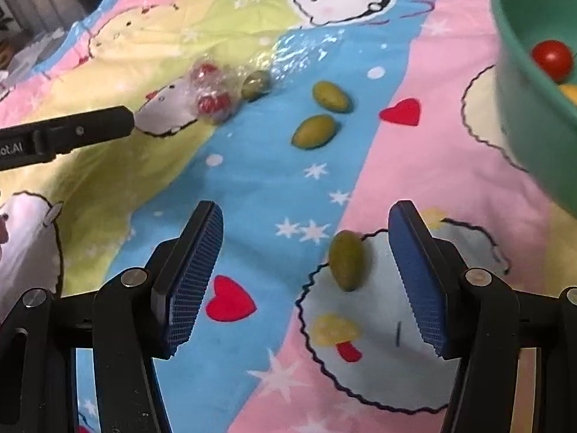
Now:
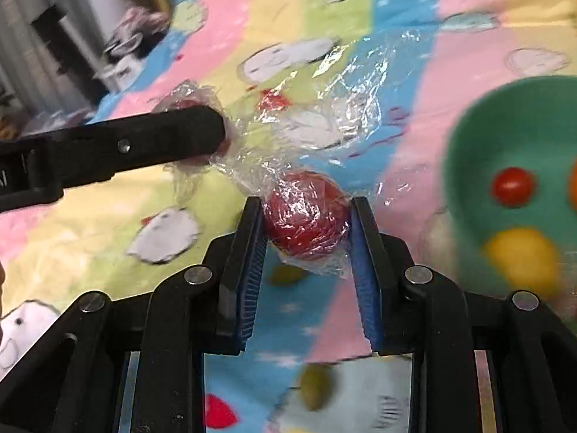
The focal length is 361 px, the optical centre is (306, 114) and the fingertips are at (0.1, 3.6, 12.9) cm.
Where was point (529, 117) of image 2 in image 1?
out of view
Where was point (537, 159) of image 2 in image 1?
[574, 40]
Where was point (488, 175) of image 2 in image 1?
[529, 43]
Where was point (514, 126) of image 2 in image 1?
[551, 3]
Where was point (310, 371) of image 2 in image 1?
[341, 243]
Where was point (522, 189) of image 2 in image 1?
[563, 63]
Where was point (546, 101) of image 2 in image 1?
out of view
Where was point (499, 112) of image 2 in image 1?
out of view
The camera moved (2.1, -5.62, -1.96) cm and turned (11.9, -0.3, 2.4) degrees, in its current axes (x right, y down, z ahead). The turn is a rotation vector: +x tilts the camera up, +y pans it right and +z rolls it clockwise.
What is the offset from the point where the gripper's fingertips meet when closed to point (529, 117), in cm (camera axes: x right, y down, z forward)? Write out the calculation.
In image 1: out of view, so can't triangulate
Estimated depth: about 24.5 cm
Right of the camera: about 17.6 cm
Down from the camera: about 0.2 cm
From the fingertips = (right, down, depth) - fingertips = (17.6, 0.2, 24.5) - (0.1, 3.6, 12.9) = (17.5, -3.4, 11.6) cm
Would the fingertips close on that exact spot? no
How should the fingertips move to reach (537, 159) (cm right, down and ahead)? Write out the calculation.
In image 1: (574, 40)
Lens distortion: too large to triangulate
Estimated depth: about 24.7 cm
Right of the camera: about 18.8 cm
Down from the camera: about 3.6 cm
From the fingertips = (right, down, depth) - fingertips = (18.8, 3.6, 24.7) - (0.1, 3.6, 12.9) = (18.7, 0.0, 11.8) cm
Would the fingertips close on that exact spot? no
